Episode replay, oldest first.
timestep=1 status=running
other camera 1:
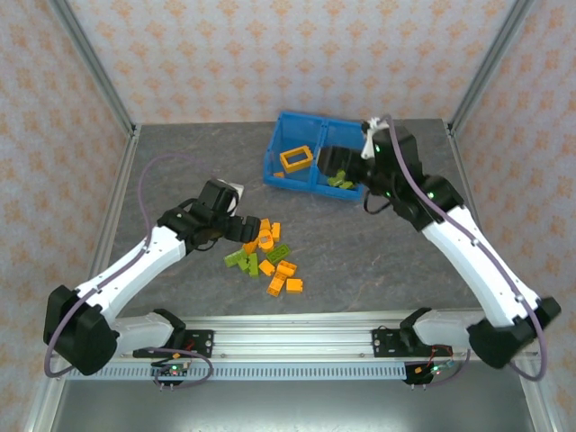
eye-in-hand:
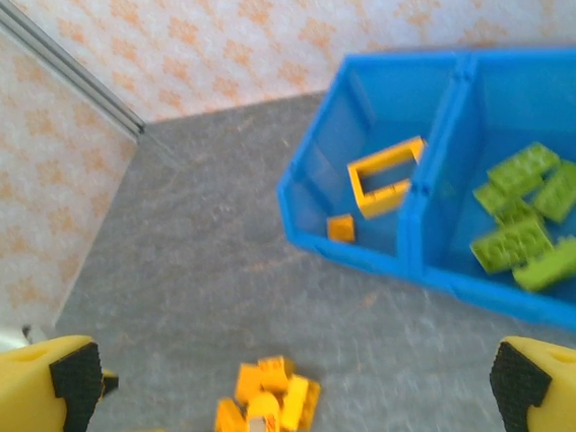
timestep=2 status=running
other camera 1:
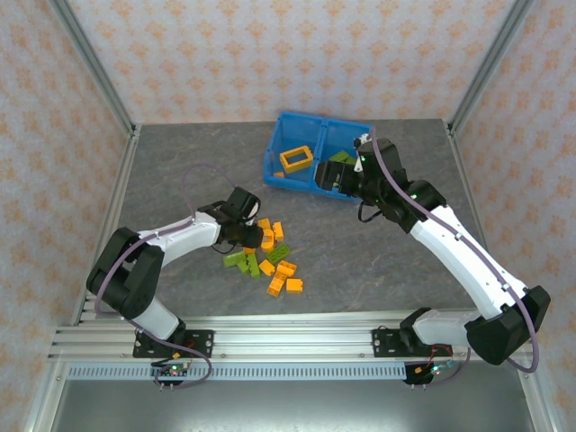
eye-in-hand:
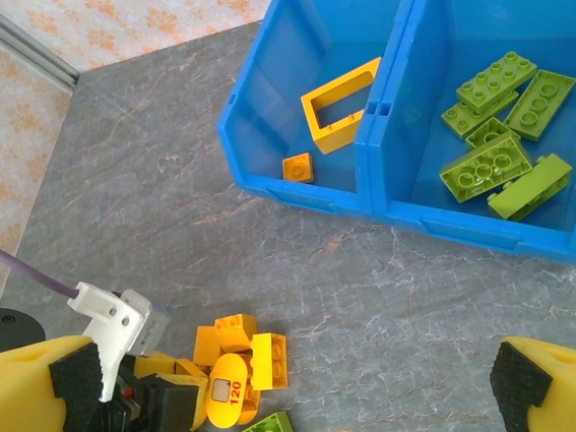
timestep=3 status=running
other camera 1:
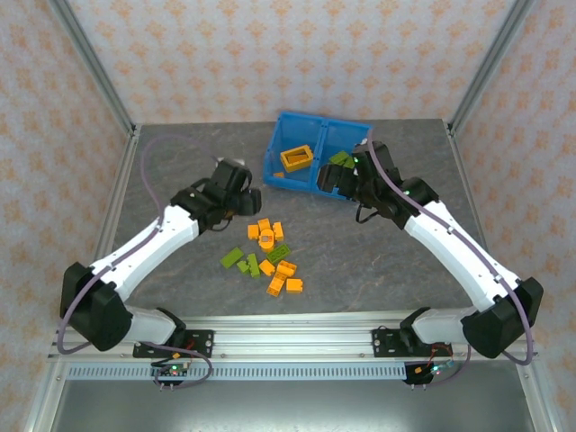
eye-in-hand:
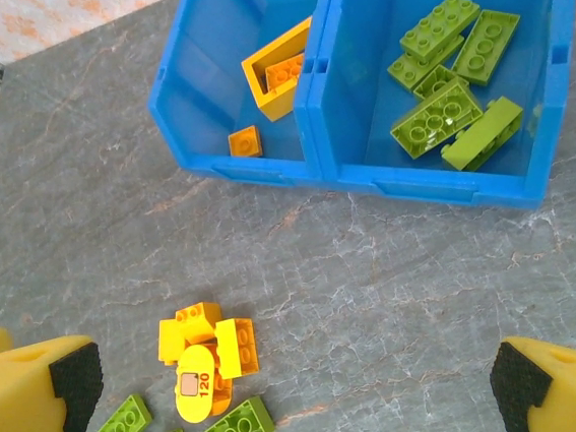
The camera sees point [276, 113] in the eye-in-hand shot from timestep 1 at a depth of 679 millimetres.
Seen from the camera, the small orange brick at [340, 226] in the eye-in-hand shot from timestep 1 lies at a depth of 490 millimetres.
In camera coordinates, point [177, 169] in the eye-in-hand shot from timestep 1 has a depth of 733 millimetres.
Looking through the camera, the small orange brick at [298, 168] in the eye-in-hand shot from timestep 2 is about 435 millimetres away.
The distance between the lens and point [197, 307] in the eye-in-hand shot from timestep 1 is 558 millimetres.
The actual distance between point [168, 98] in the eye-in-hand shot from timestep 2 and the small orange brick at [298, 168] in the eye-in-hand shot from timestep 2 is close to 288 millimetres.
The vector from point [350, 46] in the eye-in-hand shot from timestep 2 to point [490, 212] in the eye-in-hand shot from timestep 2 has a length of 264 millimetres.
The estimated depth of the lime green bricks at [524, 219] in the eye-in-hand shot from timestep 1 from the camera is 371 millimetres.
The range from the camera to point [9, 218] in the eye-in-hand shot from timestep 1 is 697 millimetres.
